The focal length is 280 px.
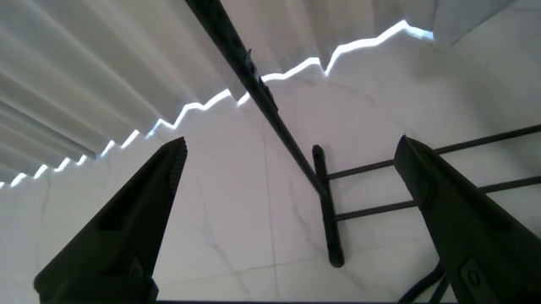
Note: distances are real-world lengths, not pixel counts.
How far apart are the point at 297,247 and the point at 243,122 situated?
0.598m

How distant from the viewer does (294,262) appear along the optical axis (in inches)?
32.74

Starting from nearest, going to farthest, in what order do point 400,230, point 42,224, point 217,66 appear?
point 400,230
point 217,66
point 42,224

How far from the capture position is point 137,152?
139.2cm

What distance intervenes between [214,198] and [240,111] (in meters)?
0.415

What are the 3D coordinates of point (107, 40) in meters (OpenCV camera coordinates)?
(-0.631, -0.453, 1.065)

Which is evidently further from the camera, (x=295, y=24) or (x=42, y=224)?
(x=42, y=224)

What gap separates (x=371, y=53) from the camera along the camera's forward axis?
1131 mm

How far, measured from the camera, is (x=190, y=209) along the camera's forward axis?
3.563ft

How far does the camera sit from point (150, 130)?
143.5 centimetres

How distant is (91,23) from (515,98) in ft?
4.757

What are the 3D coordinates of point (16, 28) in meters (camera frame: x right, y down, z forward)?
(-0.882, -0.447, 0.951)

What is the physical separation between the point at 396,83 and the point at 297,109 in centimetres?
38.0

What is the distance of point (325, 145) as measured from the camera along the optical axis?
39.42 inches

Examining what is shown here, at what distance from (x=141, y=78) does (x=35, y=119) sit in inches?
22.44

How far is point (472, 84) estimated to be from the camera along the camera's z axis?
0.904 m

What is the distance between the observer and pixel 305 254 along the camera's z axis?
0.831 m

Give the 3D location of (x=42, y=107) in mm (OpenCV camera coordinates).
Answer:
(-1036, -220, 1245)

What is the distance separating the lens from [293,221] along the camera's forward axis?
2.948ft

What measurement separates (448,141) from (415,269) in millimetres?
403

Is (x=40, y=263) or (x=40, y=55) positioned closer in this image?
(x=40, y=55)

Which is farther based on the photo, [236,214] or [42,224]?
[42,224]

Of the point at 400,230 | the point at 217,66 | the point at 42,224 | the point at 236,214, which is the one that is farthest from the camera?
the point at 42,224
